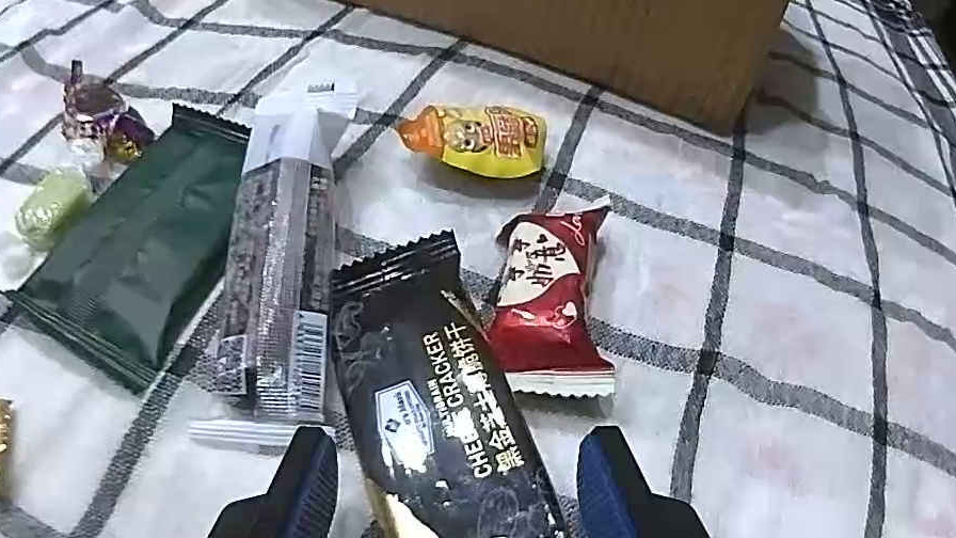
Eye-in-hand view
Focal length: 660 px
Q1. Regardless of apparent size in the photo, which is smaller, the black cheese cracker pack seen at (x=448, y=439) or the yellow-orange sachet?
A1. The yellow-orange sachet

Q2. what sideways direction should the dark green pack seen at (x=139, y=247) move in to be centred in the image horizontally?
A2. Right

Q3. As the image shows it, is the yellow-orange sachet left or right of the dark green pack seen at (x=139, y=247)?
A3. Right

